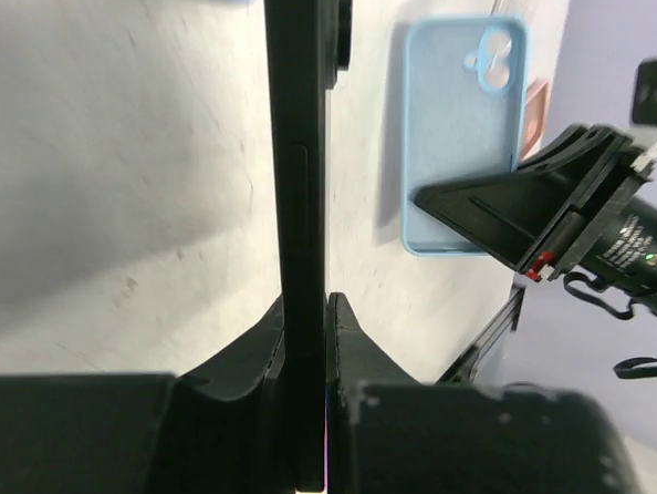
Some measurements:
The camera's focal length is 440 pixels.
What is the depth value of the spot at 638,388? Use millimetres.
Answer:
701 mm
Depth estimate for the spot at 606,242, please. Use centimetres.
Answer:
26.2 cm
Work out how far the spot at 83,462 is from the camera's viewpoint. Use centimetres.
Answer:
3.0 cm
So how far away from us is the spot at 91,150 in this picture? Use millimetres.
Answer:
150 mm
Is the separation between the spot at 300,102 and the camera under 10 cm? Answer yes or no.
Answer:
Yes
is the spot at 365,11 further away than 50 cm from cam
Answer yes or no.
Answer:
No
